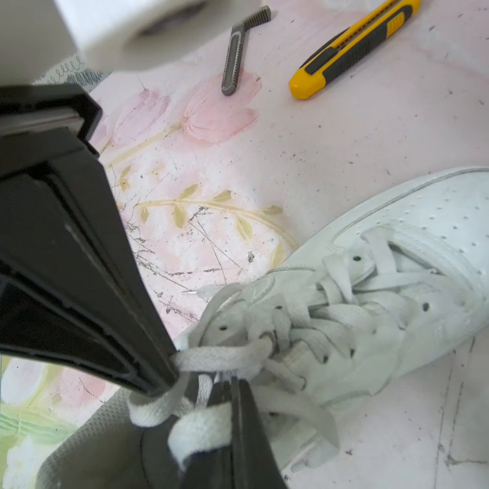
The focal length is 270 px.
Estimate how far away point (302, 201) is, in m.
0.24
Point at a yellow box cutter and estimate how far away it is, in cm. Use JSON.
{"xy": [349, 46], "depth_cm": 26.1}
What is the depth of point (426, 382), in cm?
16.6
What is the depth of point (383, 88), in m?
0.25
